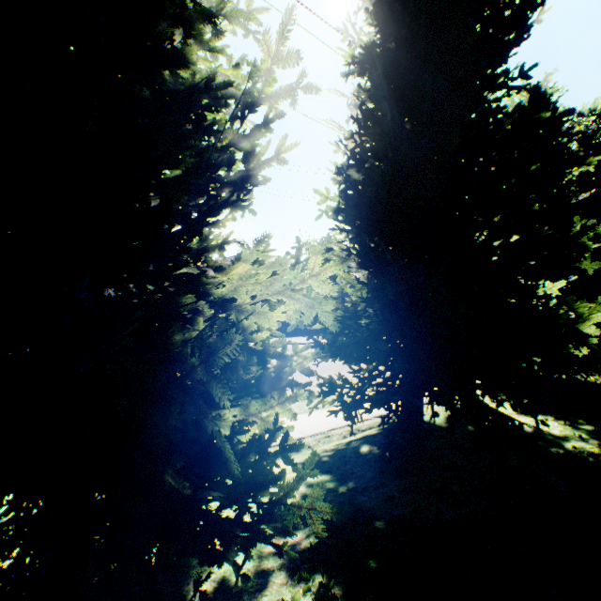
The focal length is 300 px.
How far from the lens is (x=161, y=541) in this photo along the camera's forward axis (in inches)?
91.3

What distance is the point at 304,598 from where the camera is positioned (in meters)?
2.65

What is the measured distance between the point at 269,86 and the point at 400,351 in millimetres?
4964

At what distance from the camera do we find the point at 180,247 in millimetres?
2740

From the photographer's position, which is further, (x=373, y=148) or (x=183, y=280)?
(x=373, y=148)

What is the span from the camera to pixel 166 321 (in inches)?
110

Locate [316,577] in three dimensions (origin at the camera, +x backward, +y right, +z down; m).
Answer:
(-2.86, 0.16, 2.64)

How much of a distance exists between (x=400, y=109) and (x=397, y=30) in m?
1.27

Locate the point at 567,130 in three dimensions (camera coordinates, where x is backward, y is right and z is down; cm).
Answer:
(-846, 752, -480)

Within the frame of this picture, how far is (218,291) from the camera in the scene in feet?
8.32

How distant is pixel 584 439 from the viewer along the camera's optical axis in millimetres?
5066

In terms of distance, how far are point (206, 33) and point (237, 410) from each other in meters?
3.66

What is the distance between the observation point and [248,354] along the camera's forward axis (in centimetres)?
257

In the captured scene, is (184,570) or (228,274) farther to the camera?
(228,274)

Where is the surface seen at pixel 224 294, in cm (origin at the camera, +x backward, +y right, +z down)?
(-260, -65, -5)

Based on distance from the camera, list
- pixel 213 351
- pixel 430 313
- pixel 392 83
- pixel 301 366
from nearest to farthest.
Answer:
pixel 213 351
pixel 301 366
pixel 430 313
pixel 392 83

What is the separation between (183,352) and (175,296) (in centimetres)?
113

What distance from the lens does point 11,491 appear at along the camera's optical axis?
8.16 ft

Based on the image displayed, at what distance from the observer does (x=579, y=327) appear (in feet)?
15.6

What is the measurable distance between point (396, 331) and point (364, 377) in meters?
1.05

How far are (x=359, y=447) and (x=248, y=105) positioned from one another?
5569 millimetres

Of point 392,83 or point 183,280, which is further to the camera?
point 392,83

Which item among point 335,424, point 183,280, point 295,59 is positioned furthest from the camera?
point 335,424
